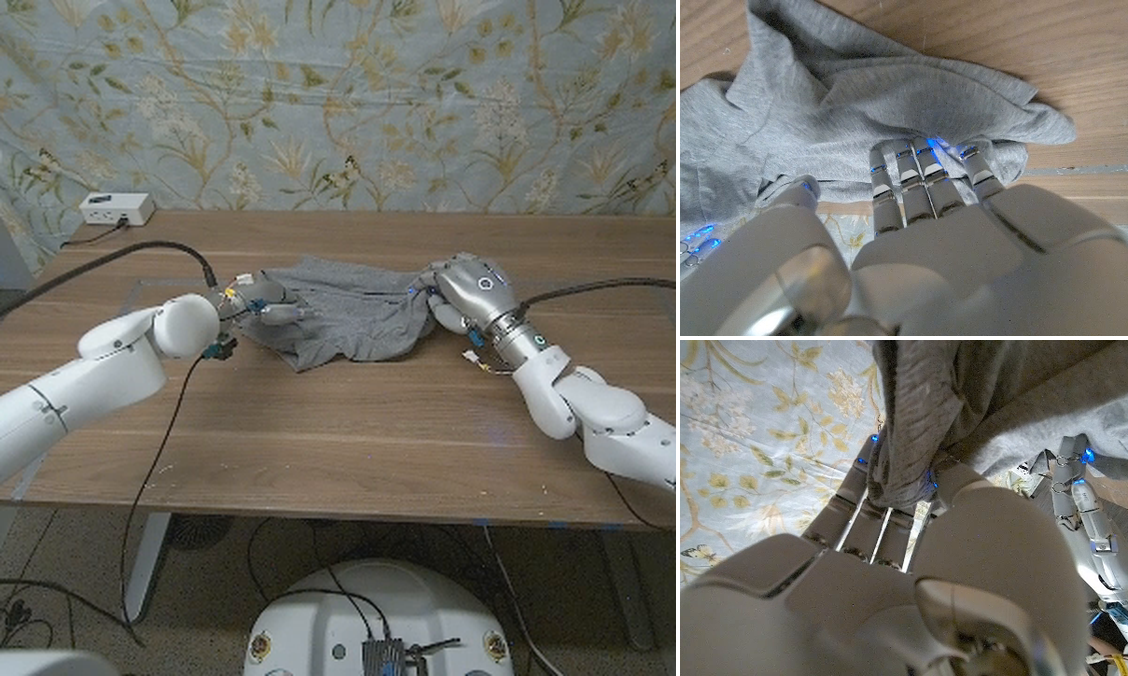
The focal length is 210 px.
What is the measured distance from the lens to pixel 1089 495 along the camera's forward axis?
0.234m

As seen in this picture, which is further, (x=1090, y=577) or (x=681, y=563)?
(x=681, y=563)

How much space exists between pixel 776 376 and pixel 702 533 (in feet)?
1.136

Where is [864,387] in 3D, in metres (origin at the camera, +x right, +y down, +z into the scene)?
(-0.088, -0.247, 0.470)

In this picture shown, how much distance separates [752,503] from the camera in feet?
1.529

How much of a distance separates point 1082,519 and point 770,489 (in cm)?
56.0

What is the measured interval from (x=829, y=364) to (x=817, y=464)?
19.3 centimetres

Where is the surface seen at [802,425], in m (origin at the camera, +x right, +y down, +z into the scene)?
(-0.215, -0.161, 0.446)

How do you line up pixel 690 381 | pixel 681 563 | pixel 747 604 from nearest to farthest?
pixel 747 604 → pixel 690 381 → pixel 681 563

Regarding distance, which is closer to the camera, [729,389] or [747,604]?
[747,604]

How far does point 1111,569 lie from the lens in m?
0.224

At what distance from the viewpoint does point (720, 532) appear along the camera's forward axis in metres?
0.461

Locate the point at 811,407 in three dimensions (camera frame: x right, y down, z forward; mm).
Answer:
(-192, -194, 439)

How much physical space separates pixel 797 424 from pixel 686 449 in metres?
0.192

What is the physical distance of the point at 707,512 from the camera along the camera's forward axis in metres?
0.433

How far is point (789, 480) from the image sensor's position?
480mm

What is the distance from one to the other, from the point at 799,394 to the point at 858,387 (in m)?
0.124

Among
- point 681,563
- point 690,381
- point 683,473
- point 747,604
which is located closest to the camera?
point 747,604

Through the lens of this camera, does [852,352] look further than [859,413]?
No

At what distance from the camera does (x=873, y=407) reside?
49.7 centimetres

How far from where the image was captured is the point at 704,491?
415 mm

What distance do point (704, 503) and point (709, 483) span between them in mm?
45

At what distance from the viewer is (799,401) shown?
16.69 inches
